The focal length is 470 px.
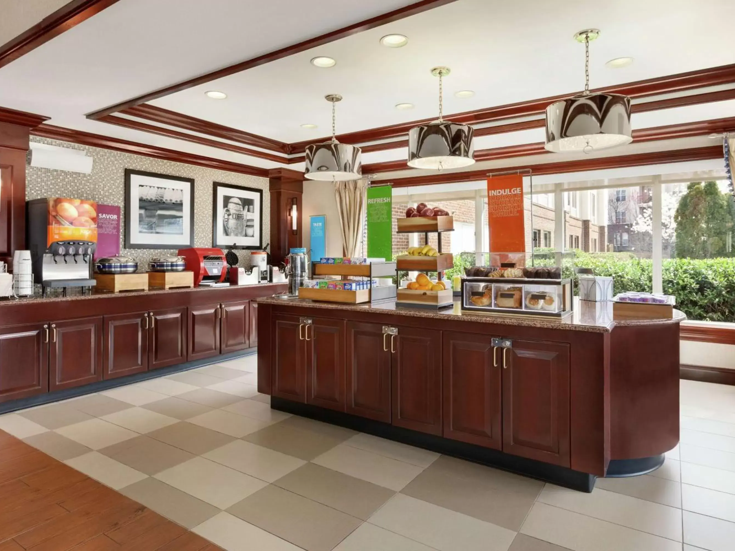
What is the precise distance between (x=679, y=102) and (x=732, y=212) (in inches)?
76.9

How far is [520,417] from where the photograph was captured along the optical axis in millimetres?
2937

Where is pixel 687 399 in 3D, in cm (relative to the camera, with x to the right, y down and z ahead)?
(317, 123, 453)

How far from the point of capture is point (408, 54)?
3541mm

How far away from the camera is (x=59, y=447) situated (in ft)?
11.5

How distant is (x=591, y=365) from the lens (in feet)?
8.83

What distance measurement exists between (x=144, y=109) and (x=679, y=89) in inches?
202

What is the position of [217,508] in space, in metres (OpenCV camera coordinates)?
(-0.84, 1.31, 2.64)

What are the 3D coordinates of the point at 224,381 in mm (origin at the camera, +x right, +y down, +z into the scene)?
(-1617, 1200, 5344)

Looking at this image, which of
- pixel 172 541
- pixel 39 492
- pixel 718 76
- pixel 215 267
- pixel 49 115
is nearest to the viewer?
pixel 172 541

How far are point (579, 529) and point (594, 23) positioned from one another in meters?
3.07

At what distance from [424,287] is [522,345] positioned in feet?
2.94

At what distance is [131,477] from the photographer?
3.03m

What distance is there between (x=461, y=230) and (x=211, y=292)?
3.85 metres

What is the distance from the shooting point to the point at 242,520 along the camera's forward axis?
2.52 m

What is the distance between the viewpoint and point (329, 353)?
384 centimetres

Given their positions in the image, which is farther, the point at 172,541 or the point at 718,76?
the point at 718,76

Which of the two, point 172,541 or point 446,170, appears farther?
point 446,170

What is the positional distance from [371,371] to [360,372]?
11 centimetres

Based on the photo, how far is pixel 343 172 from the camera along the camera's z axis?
4.02m

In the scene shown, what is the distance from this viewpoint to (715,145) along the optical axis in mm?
5130

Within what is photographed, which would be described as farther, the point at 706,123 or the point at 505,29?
the point at 706,123

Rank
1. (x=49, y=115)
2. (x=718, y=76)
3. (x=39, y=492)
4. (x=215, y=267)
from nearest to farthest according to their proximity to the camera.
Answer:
(x=39, y=492) < (x=718, y=76) < (x=49, y=115) < (x=215, y=267)
